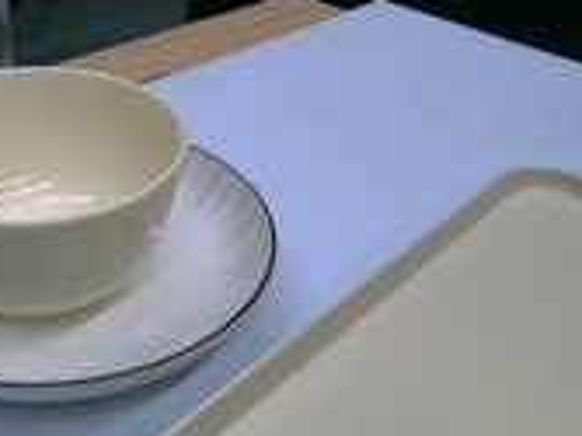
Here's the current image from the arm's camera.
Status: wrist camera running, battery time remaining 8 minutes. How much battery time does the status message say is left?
The status message says 8 minutes of battery time are left.
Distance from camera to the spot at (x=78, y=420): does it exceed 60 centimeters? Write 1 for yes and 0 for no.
0
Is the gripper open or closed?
No gripper fingers are visible in the photo, so it can't be told.
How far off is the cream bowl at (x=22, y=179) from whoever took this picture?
34.0 centimeters
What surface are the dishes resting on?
A light blue tabletop or mat
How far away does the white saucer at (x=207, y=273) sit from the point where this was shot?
32.6 centimeters
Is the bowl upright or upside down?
The bowl is upright.
